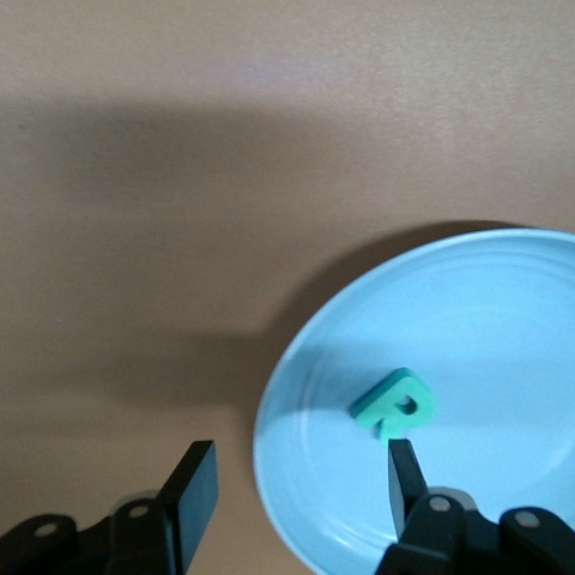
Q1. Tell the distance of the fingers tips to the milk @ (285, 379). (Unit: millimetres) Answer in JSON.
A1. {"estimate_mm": null}

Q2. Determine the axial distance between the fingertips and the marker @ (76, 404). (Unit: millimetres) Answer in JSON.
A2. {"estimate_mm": null}

Q3. Straight-line distance, gripper fingertips to the blue plate @ (569, 361) in millimetres? Answer in JSON.
A3. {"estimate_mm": 126}

